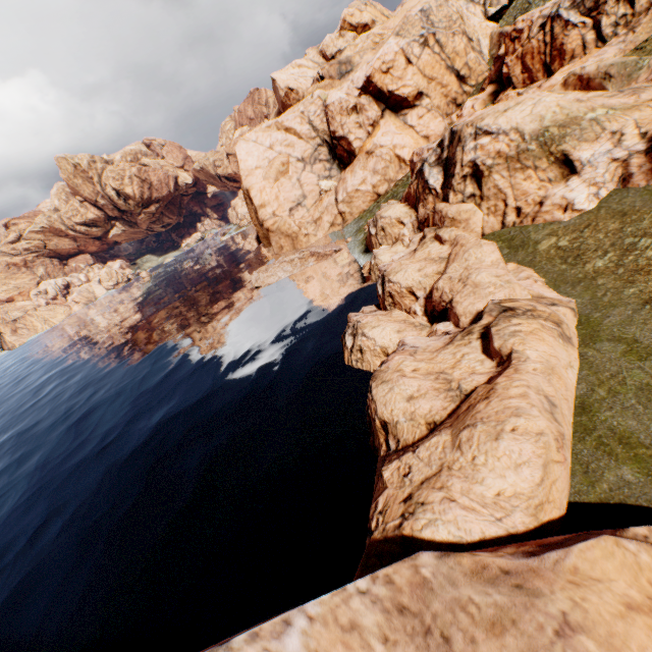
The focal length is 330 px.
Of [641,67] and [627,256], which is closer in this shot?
[627,256]

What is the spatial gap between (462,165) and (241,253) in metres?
59.1

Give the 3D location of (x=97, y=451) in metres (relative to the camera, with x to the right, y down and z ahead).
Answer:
(-18.93, 10.41, 26.98)

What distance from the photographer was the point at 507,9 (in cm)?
6125

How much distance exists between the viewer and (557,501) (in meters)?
7.75

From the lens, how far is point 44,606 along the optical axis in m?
16.3

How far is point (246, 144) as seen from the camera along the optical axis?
2350 inches

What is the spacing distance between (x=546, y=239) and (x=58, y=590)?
32.7 m

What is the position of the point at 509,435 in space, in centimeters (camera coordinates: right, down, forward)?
(449, 267, 796)

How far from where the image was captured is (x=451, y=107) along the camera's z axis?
176 ft

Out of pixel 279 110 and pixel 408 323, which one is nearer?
pixel 408 323

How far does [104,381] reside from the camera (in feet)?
135

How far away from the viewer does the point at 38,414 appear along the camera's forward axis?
41.8 meters

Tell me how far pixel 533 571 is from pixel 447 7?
72083 millimetres

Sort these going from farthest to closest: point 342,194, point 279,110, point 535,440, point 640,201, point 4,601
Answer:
point 279,110 → point 342,194 → point 4,601 → point 640,201 → point 535,440

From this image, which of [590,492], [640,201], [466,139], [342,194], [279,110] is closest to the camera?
[590,492]

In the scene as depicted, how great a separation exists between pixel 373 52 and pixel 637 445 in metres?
70.1

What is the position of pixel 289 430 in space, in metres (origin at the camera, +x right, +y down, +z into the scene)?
(-2.14, 6.17, 19.25)

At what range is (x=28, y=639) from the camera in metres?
15.2

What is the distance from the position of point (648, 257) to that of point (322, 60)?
8002 centimetres

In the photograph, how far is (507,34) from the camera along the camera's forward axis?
140 feet

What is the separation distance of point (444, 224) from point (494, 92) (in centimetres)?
3654

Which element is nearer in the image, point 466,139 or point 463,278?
point 463,278
